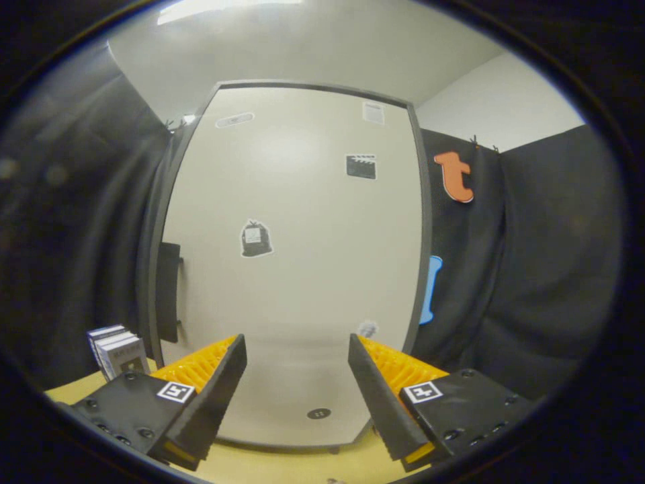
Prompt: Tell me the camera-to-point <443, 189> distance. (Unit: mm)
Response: 724 millimeters.

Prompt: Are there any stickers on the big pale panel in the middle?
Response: Yes, several.

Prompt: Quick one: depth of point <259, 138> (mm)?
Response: 239 millimeters.

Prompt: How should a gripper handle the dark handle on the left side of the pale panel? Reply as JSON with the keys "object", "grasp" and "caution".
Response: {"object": "dark handle", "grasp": "close the fingers around the upright bar near its middle", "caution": "pull gently and avoid scraping the panel"}

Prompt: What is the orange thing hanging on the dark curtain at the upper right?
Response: A shape like the letter t.

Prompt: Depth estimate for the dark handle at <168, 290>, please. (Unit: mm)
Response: 190 millimeters.

